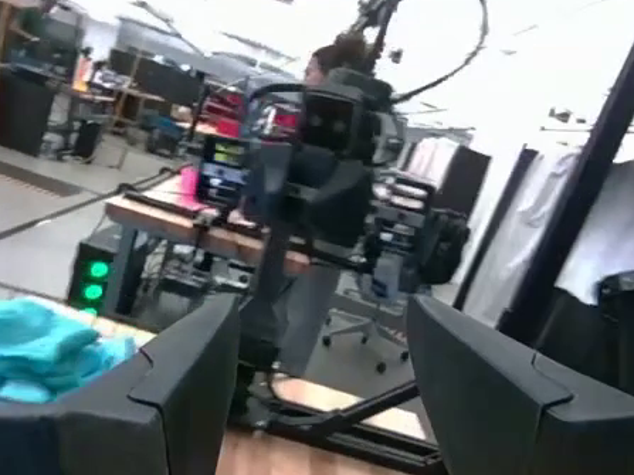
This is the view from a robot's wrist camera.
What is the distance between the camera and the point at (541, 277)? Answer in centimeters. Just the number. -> 65.5
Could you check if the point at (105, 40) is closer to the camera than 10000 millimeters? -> yep
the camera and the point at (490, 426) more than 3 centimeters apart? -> yep
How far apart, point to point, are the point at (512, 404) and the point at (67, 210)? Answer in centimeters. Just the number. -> 444.0
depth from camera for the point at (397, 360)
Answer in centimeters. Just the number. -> 335.4
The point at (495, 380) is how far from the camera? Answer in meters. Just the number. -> 0.071
